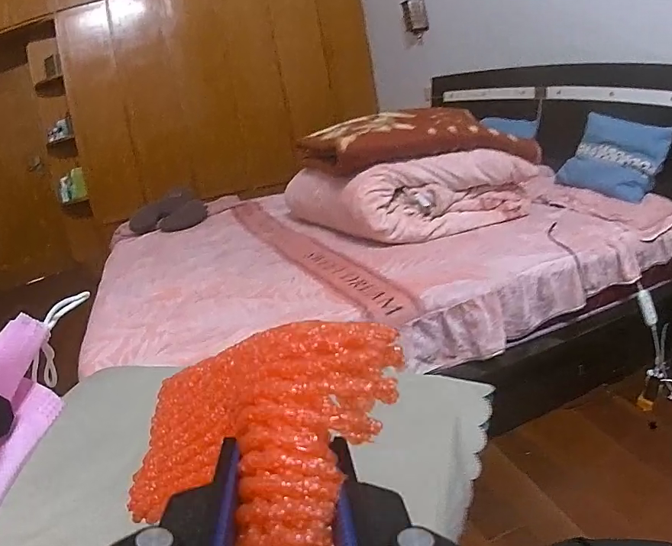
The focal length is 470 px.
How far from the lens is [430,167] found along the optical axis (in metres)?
1.301

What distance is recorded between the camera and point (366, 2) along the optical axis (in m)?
3.295

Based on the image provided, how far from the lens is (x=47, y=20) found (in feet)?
8.292

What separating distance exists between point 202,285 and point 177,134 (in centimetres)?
234.8

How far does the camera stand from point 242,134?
3.321m

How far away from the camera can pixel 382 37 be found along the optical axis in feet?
10.746

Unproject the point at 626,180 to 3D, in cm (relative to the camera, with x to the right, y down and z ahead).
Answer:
(104.6, -36.5, 143.1)

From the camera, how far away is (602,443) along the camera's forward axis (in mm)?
1050

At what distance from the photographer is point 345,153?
1214 millimetres

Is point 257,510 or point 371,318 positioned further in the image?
point 371,318

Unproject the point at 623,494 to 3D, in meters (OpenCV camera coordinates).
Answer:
(0.707, 0.488, 0.871)

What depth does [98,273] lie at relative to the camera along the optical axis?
3.242 m

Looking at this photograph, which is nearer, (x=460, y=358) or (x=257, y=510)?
(x=257, y=510)

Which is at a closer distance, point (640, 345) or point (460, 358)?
point (460, 358)

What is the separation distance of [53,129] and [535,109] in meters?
3.151

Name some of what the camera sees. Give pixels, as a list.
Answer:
- orange foam net sleeve (275,420)

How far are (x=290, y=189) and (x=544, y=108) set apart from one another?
1305 millimetres

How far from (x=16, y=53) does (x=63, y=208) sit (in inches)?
56.92
